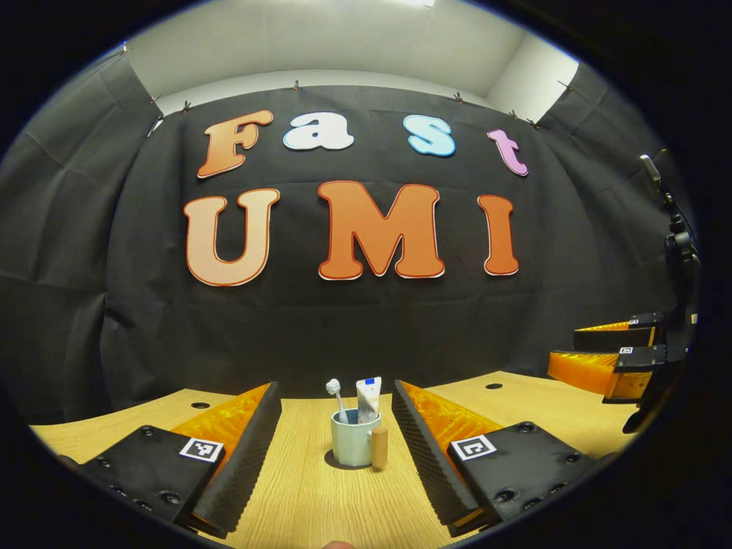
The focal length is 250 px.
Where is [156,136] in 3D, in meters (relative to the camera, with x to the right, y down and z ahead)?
(-0.710, -0.577, 0.477)

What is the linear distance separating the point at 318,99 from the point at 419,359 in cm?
97.2

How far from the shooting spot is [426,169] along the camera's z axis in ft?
2.13

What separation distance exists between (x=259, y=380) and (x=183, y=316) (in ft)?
0.88

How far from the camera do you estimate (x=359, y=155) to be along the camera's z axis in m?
0.61

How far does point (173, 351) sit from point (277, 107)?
35.61 inches

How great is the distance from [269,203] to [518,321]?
2.777ft

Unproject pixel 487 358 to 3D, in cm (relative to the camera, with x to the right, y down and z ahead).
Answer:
(38.3, 28.7, 64.6)

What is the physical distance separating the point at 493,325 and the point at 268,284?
65.0 centimetres

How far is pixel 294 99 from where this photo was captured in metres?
0.60

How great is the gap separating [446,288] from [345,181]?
1.365 feet

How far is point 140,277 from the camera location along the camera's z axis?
1.452 ft

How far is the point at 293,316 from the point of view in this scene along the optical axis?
54.1 centimetres

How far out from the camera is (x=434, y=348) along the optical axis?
60.8cm

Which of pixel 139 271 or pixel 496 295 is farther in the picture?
pixel 496 295

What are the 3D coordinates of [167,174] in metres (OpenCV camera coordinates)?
(-0.603, -0.369, 0.510)

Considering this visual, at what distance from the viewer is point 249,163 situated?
0.56 m

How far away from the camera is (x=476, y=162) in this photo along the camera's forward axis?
0.69m

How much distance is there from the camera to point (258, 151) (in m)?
0.57

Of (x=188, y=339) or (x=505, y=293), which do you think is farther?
(x=505, y=293)

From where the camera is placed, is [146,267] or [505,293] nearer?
[146,267]
